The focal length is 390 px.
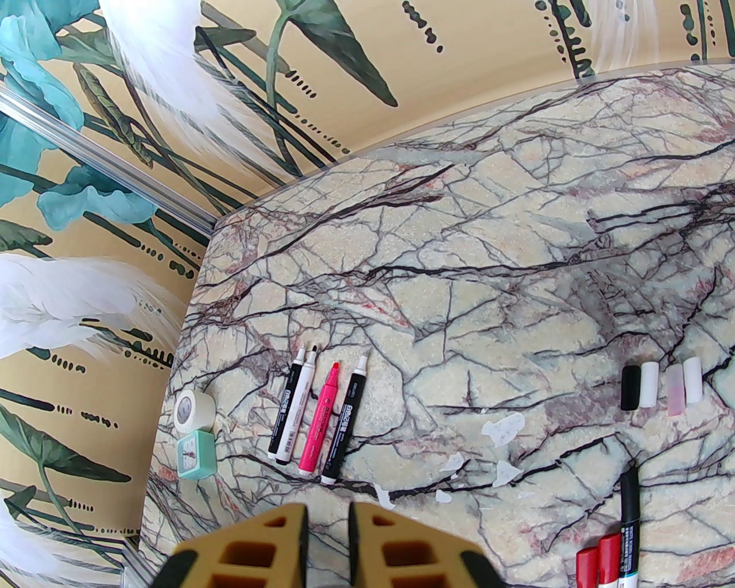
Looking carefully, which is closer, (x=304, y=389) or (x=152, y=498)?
(x=304, y=389)

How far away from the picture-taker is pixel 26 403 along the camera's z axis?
19.63 inches

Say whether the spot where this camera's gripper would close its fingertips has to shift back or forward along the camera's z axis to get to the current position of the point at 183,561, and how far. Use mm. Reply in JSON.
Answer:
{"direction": "back", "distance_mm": 33}

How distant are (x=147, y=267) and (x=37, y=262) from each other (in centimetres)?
24.5

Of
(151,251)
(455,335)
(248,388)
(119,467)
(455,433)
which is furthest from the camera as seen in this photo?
(151,251)

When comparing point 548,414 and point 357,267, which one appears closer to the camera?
point 548,414

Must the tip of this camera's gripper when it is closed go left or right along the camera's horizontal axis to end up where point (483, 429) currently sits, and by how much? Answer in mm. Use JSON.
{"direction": "right", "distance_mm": 119}

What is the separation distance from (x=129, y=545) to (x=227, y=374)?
1.517 feet

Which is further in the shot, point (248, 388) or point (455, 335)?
point (248, 388)

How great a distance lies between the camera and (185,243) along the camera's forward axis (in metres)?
0.809

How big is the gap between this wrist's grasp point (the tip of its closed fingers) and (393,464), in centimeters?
25.2

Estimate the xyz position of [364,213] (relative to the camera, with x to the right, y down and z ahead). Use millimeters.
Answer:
(42, -106, 479)

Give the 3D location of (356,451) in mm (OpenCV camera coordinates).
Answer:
(24, 146, 347)

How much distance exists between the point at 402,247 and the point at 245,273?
294 mm

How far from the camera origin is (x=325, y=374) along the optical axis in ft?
1.354

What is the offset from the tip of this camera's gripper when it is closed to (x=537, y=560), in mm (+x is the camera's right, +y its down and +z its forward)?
(149, 143, 106)

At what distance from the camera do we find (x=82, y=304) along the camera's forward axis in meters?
0.619

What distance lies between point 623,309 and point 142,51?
0.651 meters

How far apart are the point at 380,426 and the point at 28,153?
785mm

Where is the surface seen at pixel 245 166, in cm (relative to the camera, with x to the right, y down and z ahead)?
(-15.4, -23.5, 65.6)

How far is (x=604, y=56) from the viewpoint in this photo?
294 mm

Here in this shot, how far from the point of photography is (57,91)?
48.1 cm

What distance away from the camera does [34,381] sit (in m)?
0.521

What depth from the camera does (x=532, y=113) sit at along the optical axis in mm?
358

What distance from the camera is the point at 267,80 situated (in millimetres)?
470

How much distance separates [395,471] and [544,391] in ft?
0.475

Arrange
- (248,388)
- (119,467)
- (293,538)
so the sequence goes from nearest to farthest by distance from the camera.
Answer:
1. (293,538)
2. (248,388)
3. (119,467)
